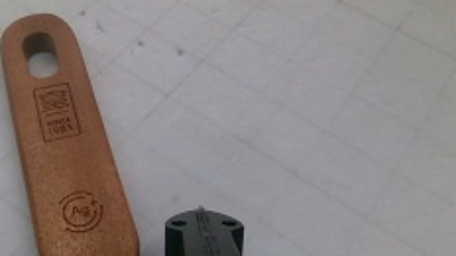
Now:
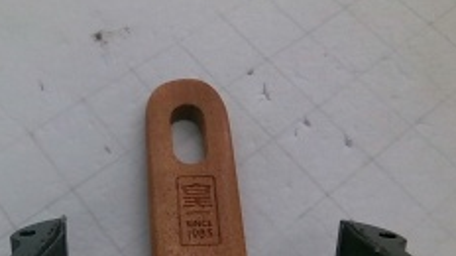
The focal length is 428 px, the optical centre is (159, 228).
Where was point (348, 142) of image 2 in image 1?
[180, 52]
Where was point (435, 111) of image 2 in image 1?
[251, 14]
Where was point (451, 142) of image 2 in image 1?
[269, 35]
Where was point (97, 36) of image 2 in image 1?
out of view
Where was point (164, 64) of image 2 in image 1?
[0, 20]
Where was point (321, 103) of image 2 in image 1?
[150, 25]
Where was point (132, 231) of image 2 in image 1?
out of view
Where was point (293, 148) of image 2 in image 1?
[131, 65]
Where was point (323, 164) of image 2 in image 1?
[160, 72]
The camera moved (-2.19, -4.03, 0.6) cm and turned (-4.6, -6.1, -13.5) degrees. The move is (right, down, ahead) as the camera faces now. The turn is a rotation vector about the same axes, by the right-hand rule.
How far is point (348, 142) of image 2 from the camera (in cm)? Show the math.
Match in image 1: (180, 52)
Lens distortion: small
With the camera's turn undone = (180, 52) rotated by (4.6, 6.1, 13.5) degrees = (274, 23)
Parallax in y = 23 − 142 = -119 px
Pixels from centre = 23 − 228 = -205 px
Depth = (focal length × move down − pixels from centre × move ahead) ÷ parallax = (428 × (-4.03) − (-205) × 0.6) ÷ (-119) = (-1724.84 − (-123)) ÷ (-119) = -1601.84 ÷ (-119) = 13.5 cm
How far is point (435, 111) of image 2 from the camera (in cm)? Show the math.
Match in image 1: (251, 14)
Lens distortion: small
With the camera's turn undone = (251, 14) rotated by (4.6, 6.1, 13.5) degrees = (361, -4)
Parallax in y = -4 − 111 = -115 px
Pixels from centre = -4 − 228 = -232 px
Depth = (focal length × move down − pixels from centre × move ahead) ÷ parallax = (428 × (-4.03) − (-232) × 0.6) ÷ (-115) = (-1724.84 − (-139.2)) ÷ (-115) = -1585.64 ÷ (-115) = 13.8 cm
